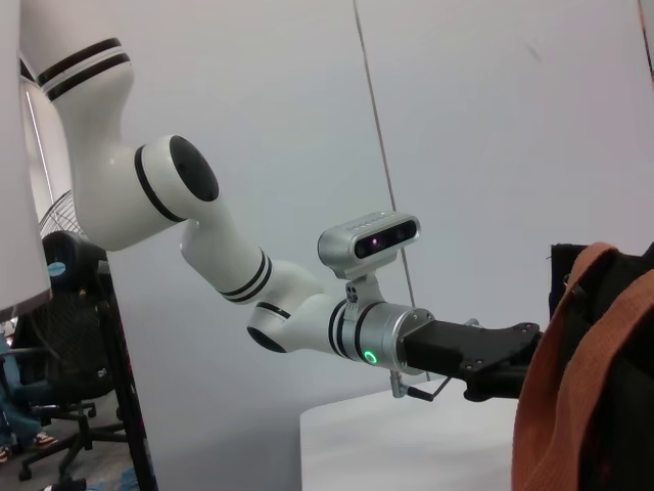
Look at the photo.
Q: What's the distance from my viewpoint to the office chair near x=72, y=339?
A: about 205.2 centimetres
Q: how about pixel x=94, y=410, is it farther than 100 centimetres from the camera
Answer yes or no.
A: yes
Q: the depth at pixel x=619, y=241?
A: about 90.5 centimetres
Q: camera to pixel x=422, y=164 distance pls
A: about 85.9 centimetres
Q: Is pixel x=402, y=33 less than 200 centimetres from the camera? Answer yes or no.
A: yes
